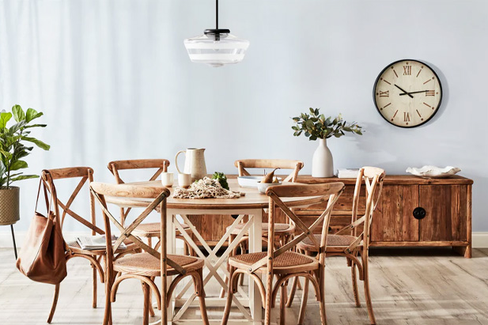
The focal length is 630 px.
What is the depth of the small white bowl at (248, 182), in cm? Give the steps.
Endpoints: (237, 178), (262, 178)
True size ≈ 13.7 cm
Size in pixels = 262 − 237 = 25 px
Depth = focal length × true size ÷ size in pixels = 630 × 13.7 ÷ 25 = 345.2 cm
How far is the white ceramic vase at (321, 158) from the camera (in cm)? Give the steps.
Endpoints: (323, 138), (323, 177)
True size ≈ 30.2 cm
Size in pixels = 177 − 138 = 39 px
Depth = focal length × true size ÷ size in pixels = 630 × 30.2 ÷ 39 = 487.8 cm
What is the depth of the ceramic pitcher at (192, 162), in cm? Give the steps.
Endpoints: (192, 147), (192, 181)
True size ≈ 18.7 cm
Size in pixels = 181 − 147 = 34 px
Depth = focal length × true size ÷ size in pixels = 630 × 18.7 ÷ 34 = 346.5 cm
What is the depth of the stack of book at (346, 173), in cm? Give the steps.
Endpoints: (336, 173), (358, 173)
True size ≈ 17.1 cm
Size in pixels = 358 − 336 = 22 px
Depth = focal length × true size ÷ size in pixels = 630 × 17.1 ÷ 22 = 489.7 cm
